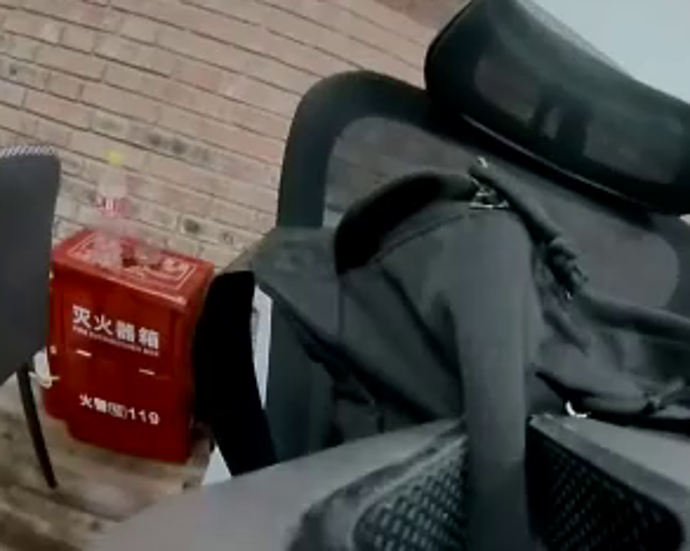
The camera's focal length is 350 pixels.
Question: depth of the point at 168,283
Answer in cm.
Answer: Roughly 83.6cm.

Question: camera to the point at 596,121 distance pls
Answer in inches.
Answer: The depth is 10.7in.

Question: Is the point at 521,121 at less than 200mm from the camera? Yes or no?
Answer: No.

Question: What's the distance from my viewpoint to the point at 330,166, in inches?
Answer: It's 12.5in away.

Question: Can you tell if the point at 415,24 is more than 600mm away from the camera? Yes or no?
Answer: Yes.

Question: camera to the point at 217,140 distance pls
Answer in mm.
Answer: 868mm.

